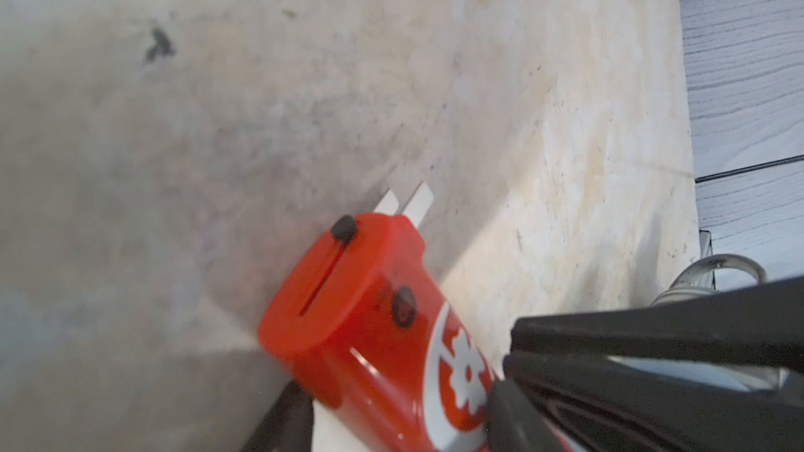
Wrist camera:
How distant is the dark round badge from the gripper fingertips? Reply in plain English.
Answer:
Distance from the fingertips to the dark round badge: 33 mm.
